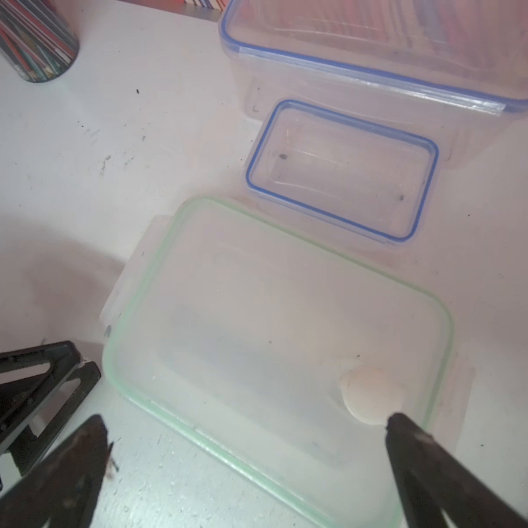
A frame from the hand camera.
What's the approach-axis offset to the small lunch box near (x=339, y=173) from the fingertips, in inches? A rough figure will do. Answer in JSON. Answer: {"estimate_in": 9}
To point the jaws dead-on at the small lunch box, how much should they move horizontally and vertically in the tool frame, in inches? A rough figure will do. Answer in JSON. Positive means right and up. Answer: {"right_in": 3, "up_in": 1}
